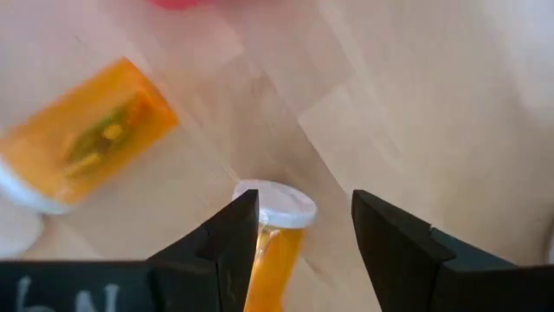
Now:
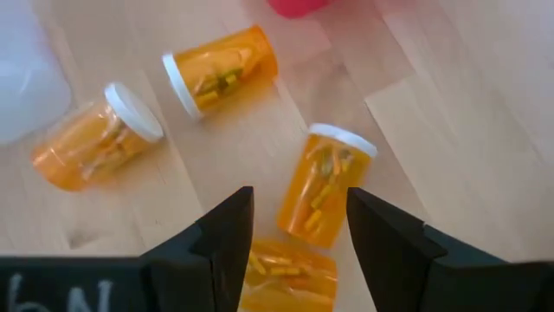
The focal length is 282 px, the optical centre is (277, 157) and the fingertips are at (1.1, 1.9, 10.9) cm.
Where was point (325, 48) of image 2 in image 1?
[235, 55]
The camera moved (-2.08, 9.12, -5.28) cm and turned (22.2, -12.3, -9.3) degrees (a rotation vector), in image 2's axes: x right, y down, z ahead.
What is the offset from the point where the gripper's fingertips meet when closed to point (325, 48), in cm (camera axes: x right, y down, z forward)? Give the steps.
Same point in image 1: (235, 55)
Lens distortion: small
With the camera's turn undone = (235, 55) rotated by (-22.2, 12.3, 9.3) degrees = (304, 168)
Disparity in y = 168 − 48 = 120 px
Pixels from centre = 168 − 157 = 11 px
Depth = (focal length × move down − pixels from centre × move ahead) ÷ disparity = (282 × 9.12 − 11 × (-5.28)) ÷ 120 = (2571.84 − (-58.08)) ÷ 120 = 2629.92 ÷ 120 = 21.9 cm
Right of the camera = (x − centre x) × depth ÷ focal length = (325 − 277) × 21.9 ÷ 282 = 3.7 cm
Down from the camera = (y − centre y) × depth ÷ focal length = (48 − 157) × 21.9 ÷ 282 = -8.5 cm
From the fingertips = (right, down, depth) − fingertips = (3.7, -8.5, 21.9) − (1.1, 1.9, 10.9) = (2.6, -10.4, 11.0) cm
Would the fingertips close on that exact spot? no
